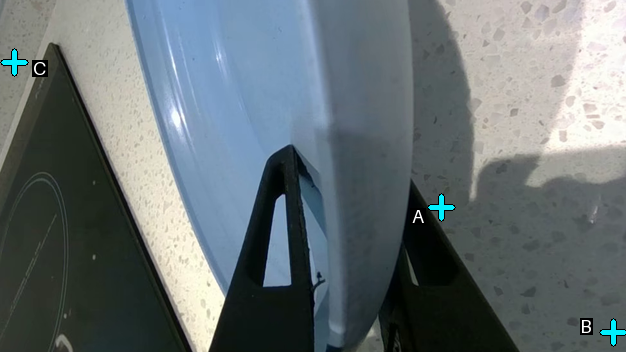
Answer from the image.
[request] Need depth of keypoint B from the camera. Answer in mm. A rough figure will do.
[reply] 110 mm, roughly.
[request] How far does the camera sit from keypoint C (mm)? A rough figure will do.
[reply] Its depth is about 512 mm.
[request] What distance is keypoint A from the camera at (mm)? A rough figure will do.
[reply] About 143 mm from the camera.
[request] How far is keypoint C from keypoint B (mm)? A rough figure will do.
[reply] Approximately 635 mm.
